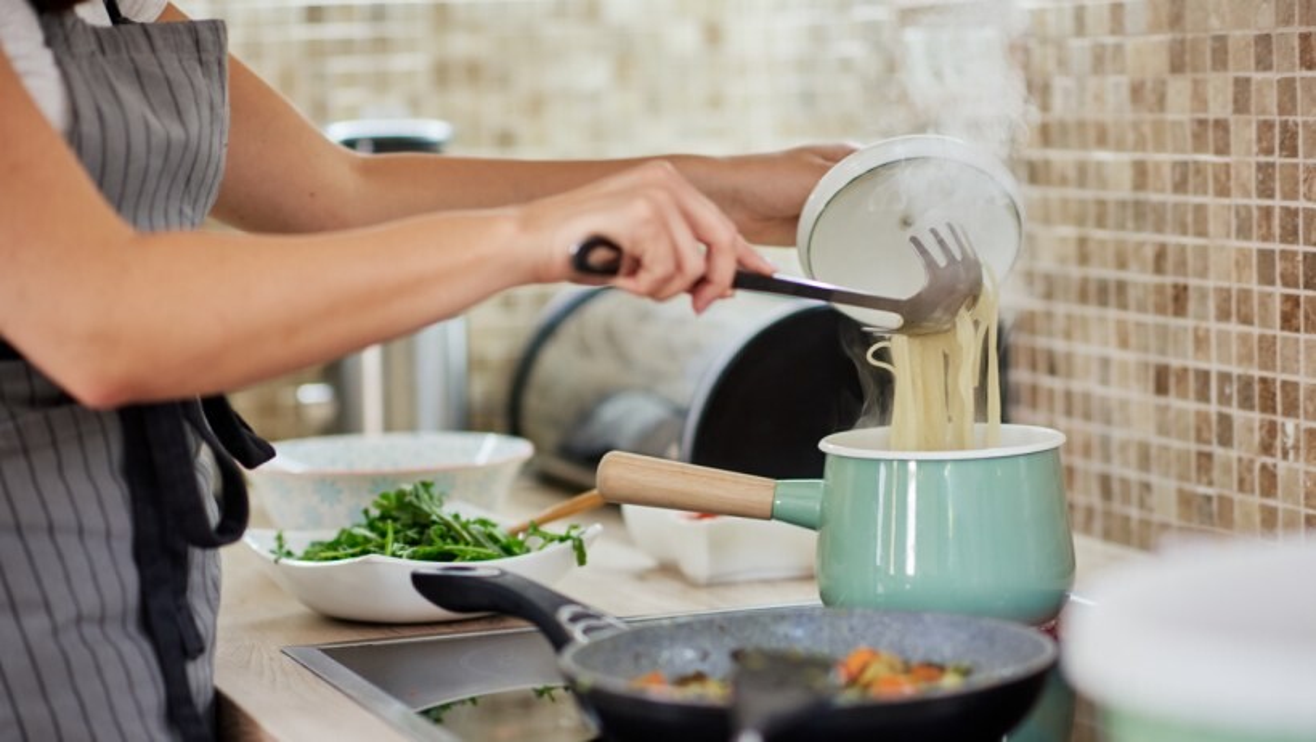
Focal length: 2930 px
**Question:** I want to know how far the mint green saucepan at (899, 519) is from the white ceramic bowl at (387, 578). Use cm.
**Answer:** 43 centimeters

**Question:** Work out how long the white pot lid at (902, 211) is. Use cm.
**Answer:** 16 centimeters

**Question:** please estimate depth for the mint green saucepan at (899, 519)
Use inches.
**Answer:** 73 inches

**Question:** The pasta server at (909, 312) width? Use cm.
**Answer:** 6 centimeters

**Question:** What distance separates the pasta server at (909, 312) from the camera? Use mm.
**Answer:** 1935 millimeters

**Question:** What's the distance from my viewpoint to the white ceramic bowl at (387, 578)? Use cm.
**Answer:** 210 centimeters

